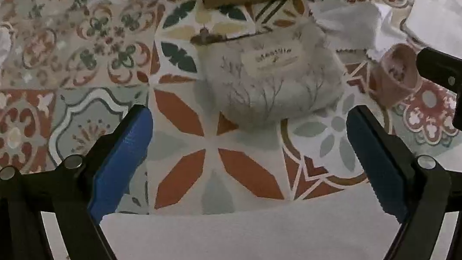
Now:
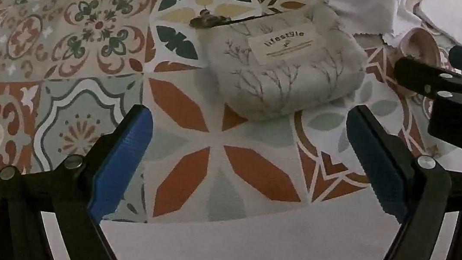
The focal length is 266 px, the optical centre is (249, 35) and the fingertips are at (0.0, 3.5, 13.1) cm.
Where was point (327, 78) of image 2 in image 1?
[308, 91]
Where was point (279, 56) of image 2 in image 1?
[268, 70]
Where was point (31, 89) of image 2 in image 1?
[47, 96]
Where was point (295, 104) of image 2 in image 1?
[280, 114]
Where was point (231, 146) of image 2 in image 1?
[224, 149]
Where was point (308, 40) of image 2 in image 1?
[294, 56]
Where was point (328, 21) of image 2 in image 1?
[314, 39]
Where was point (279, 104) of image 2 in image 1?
[265, 113]
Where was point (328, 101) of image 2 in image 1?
[310, 111]
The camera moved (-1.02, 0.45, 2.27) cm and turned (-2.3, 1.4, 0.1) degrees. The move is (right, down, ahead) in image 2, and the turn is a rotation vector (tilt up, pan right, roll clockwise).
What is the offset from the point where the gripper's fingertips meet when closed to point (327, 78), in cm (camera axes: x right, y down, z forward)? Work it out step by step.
In image 1: (308, 91)
Lens distortion: small
With the camera's turn undone = (308, 91) rotated by (2.3, -1.4, -0.1) degrees = (301, 80)
Shift in x = 301 - 327 = -26 px
Pixels from centre = 301 - 249 = 52 px
Depth = (focal length · move right - pixels from centre · move ahead) / shift = (266 · (-1.02) - 52 · 2.27) / (-26) = (-271.32 - 118.04) / (-26) = -389.36 / (-26) = 15.0 cm
Right of the camera ≈ 4.6 cm
Down from the camera ≈ 2.5 cm
From the fingertips = (right, down, depth) - fingertips = (4.6, 2.5, 15.0) - (0.0, 3.5, 13.1) = (4.6, -1.0, 1.9) cm
Would the fingertips close on that exact spot? no
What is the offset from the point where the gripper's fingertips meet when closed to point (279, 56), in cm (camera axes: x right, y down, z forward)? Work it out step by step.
In image 1: (268, 70)
Lens distortion: small
With the camera's turn undone = (268, 70) rotated by (2.3, -1.4, -0.1) degrees = (261, 59)
Shift in x = 261 - 279 = -18 px
Pixels from centre = 261 - 249 = 12 px
Depth = (focal length · move right - pixels from centre · move ahead) / shift = (266 · (-1.02) - 12 · 2.27) / (-18) = (-271.32 - 27.24) / (-18) = -298.56 / (-18) = 16.6 cm
Right of the camera = (x - centre x) · depth / focal length = (279 - 249) · 16.6 / 266 = 1.9 cm
Down from the camera = (y - centre y) · depth / focal length = (56 - 35) · 16.6 / 266 = 1.3 cm
From the fingertips = (right, down, depth) - fingertips = (1.9, 1.3, 16.6) - (0.0, 3.5, 13.1) = (1.9, -2.2, 3.5) cm
Would the fingertips close on that exact spot? no
